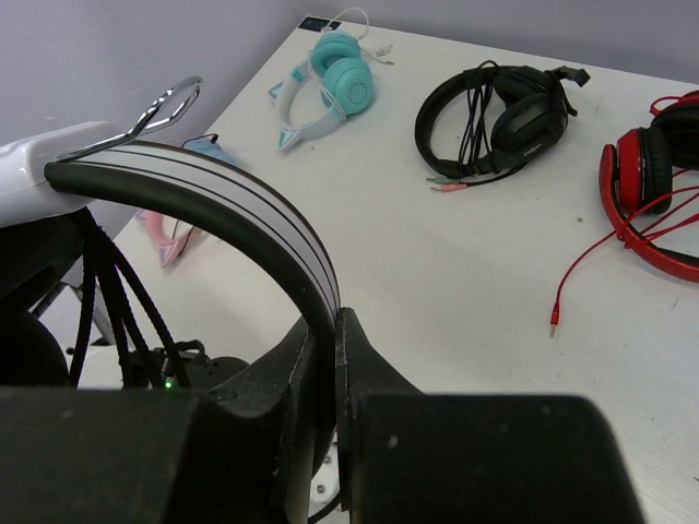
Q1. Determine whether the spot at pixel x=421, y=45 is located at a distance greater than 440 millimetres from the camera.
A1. Yes.

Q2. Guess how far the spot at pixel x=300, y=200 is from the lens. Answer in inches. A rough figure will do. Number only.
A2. 27

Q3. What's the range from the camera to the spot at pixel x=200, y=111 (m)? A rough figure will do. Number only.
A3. 0.88

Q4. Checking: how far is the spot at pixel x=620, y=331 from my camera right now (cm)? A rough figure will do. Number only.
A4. 42

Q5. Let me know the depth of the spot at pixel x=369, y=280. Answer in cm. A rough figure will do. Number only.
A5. 56

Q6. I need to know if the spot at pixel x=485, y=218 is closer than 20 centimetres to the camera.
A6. No.

